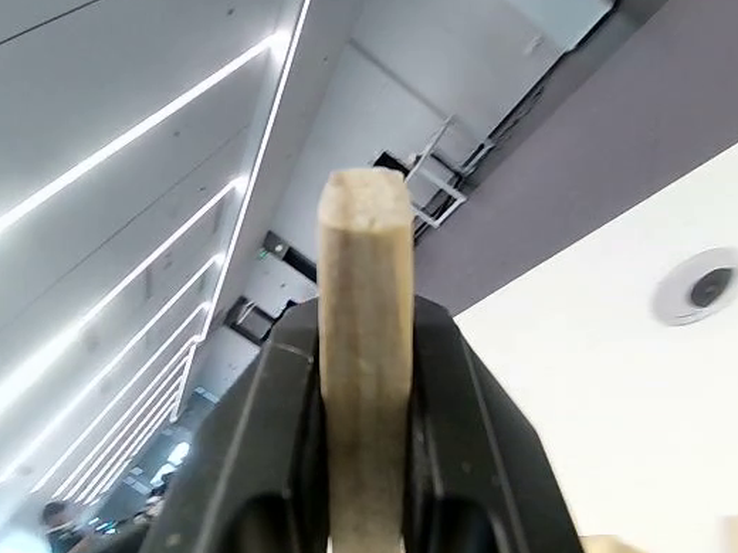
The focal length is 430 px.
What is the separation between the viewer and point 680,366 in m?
0.24

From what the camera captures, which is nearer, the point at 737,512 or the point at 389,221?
the point at 389,221

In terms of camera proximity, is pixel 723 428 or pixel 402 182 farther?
pixel 723 428

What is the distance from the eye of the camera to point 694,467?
200mm

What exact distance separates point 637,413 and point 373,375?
0.25 m

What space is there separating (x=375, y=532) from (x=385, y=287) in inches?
1.70

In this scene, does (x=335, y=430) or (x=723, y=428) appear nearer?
(x=335, y=430)

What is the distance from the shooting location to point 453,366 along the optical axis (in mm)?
67

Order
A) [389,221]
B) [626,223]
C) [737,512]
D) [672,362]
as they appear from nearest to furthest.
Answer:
1. [389,221]
2. [737,512]
3. [672,362]
4. [626,223]

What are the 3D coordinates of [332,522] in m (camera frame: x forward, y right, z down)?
(0.072, -0.006, 0.041)

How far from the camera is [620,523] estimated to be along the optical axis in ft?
0.70

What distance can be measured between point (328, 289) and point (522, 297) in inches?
17.66

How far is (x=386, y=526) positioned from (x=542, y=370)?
1.036 ft

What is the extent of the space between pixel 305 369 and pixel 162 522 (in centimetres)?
2.6

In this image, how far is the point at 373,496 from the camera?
0.07 meters

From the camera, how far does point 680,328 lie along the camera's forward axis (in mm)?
260

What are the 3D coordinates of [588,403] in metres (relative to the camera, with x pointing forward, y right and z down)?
(0.286, 0.146, 0.084)

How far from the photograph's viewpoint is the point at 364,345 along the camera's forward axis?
6.3cm

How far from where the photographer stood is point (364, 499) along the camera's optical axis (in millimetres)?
70

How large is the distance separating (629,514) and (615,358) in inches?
4.21

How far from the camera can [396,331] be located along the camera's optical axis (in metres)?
0.06

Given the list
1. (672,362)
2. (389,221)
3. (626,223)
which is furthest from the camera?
(626,223)

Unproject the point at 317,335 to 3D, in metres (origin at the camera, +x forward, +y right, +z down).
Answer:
(0.072, -0.009, 0.010)
